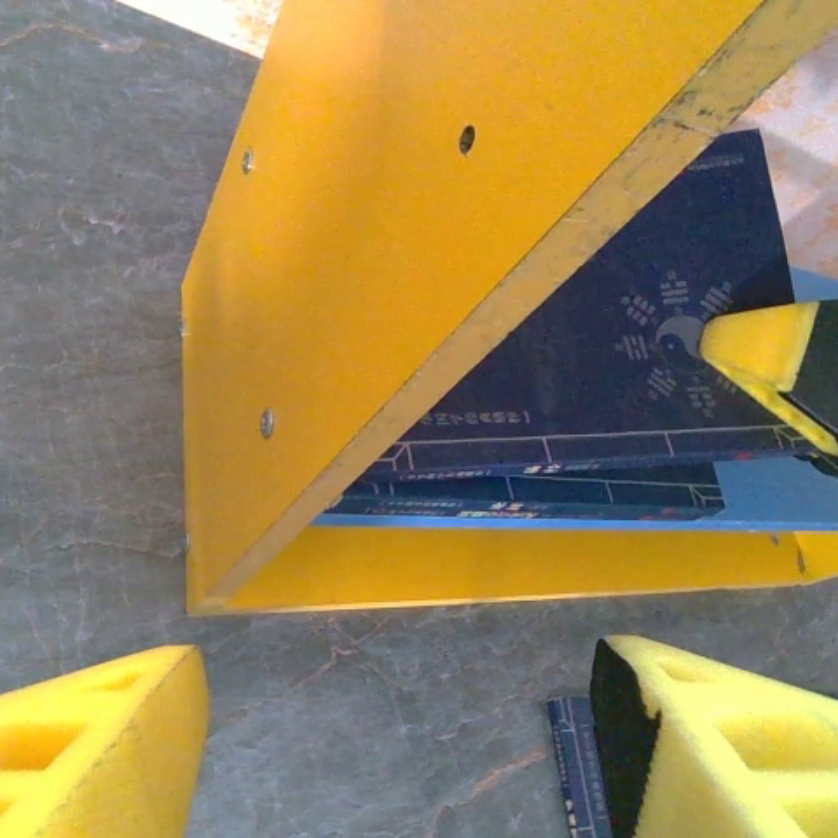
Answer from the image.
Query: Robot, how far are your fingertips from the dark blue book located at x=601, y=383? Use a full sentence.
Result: Distance from the claw tips to the dark blue book located at x=601, y=383 is estimated at 180 millimeters.
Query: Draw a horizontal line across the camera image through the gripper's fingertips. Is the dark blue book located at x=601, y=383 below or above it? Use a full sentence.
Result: In the camera image, the dark blue book located at x=601, y=383 is above the gripper's fingertips.
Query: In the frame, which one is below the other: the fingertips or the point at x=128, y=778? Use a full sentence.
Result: In the frame, the point at x=128, y=778 is below the fingertips.
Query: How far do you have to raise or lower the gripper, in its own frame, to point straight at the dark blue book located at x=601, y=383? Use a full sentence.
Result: In the gripper frame, the vertical correction needed to align with the dark blue book located at x=601, y=383 is 25 millimeters down.
